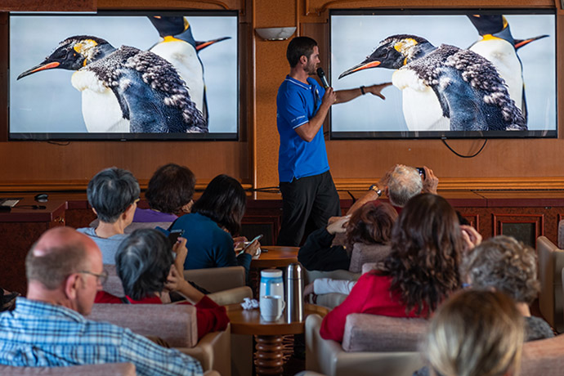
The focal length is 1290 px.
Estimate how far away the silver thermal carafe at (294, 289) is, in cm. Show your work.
Edges: (295, 262), (294, 322)
True size ~ 23.1 cm
Size in pixels = sqrt((295 - 294)**2 + (322 - 262)**2) = 60 px
Depth = focal length * true size / size in pixels = 1290 * 23.1 / 60 = 496.7 cm
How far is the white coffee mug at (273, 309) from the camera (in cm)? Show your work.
Edges: (272, 295), (272, 322)
True size ~ 10.2 cm
Size in pixels = 322 - 295 = 27 px
Depth = focal length * true size / size in pixels = 1290 * 10.2 / 27 = 487.3 cm
